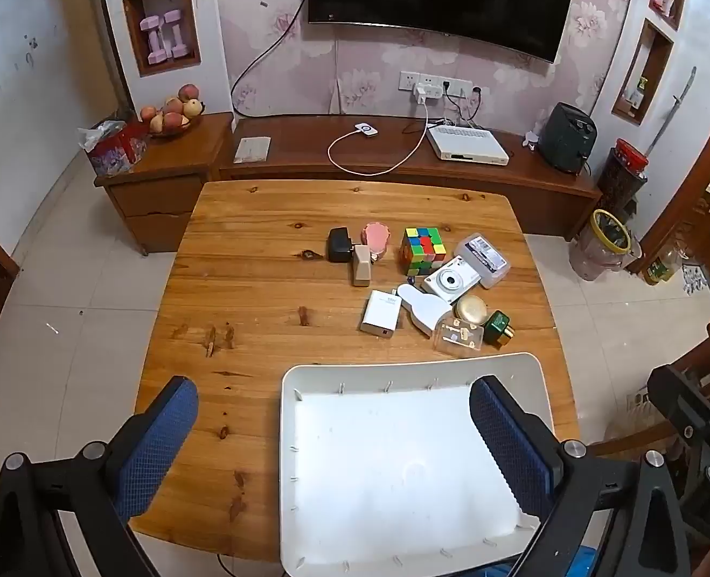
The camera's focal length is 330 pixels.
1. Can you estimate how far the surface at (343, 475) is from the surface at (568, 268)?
Best guess: 155.4 cm.
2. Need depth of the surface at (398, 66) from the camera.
About 112.5 cm.
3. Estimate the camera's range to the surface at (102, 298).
Roughly 111.4 cm.
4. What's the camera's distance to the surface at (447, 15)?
88.0 cm from the camera.
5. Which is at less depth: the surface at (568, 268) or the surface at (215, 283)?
The surface at (215, 283) is closer.
